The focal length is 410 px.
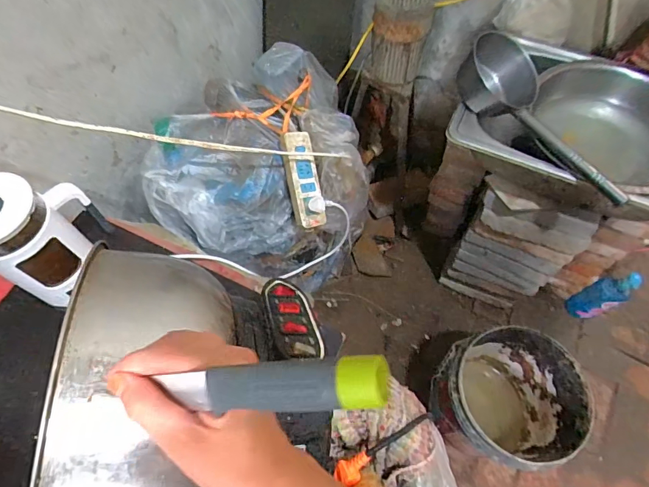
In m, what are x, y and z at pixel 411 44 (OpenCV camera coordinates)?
(0.215, -0.490, 1.017)

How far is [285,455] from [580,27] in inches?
57.85

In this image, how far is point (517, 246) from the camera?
103.3cm

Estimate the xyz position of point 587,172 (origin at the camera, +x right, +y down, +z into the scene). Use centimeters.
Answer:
(49.4, -13.3, 77.6)

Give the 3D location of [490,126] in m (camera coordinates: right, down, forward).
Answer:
(0.417, -0.295, 1.037)

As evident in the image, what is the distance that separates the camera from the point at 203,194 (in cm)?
73.8

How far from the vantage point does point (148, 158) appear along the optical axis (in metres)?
0.712

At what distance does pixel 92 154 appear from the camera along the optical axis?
80.4 cm

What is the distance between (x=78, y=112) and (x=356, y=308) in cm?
93.8

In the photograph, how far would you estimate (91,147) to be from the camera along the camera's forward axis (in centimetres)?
79.6

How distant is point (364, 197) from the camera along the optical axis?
0.839 m

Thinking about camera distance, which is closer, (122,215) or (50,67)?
(50,67)

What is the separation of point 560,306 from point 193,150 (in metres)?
1.245

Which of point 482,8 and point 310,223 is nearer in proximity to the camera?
point 310,223

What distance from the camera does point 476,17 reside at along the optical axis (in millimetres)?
1232

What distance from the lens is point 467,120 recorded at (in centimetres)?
86.9

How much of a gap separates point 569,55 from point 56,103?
106.7 cm

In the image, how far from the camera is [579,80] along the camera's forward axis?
0.897m

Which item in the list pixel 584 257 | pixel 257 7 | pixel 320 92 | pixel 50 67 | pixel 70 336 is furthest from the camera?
pixel 584 257

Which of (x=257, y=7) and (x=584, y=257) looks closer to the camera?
(x=257, y=7)

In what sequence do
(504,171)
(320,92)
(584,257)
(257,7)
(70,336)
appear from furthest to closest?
(584,257), (257,7), (504,171), (320,92), (70,336)

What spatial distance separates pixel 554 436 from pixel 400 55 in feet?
3.326

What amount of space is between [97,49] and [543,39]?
95.1cm
